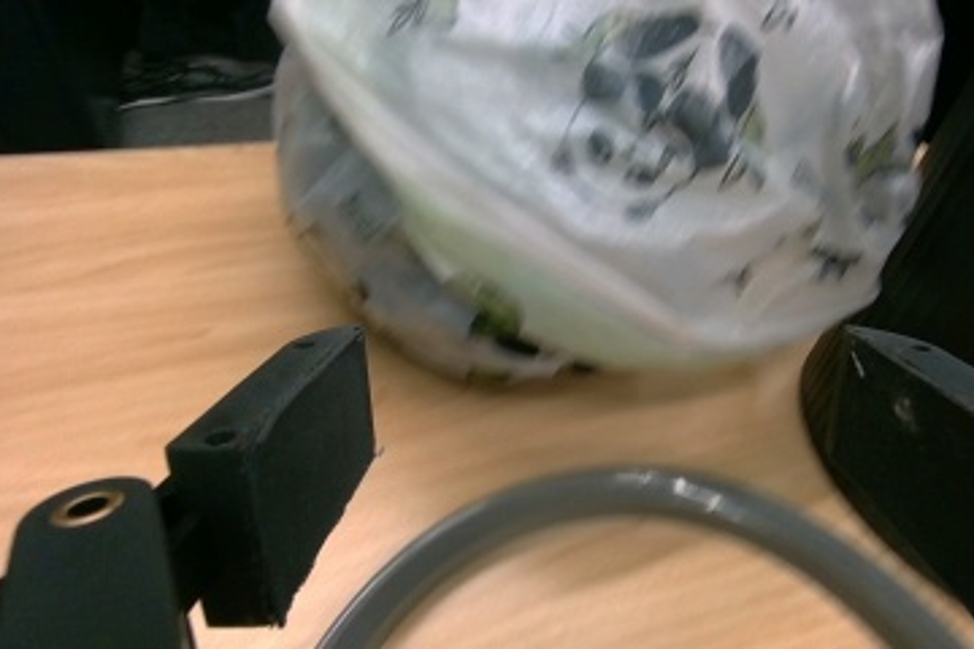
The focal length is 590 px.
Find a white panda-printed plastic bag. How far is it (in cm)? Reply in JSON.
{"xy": [607, 177], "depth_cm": 18.2}
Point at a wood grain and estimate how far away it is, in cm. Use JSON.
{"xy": [147, 282], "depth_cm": 30.2}
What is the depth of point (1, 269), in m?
0.295
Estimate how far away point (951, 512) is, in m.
0.071
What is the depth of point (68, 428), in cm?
23.9
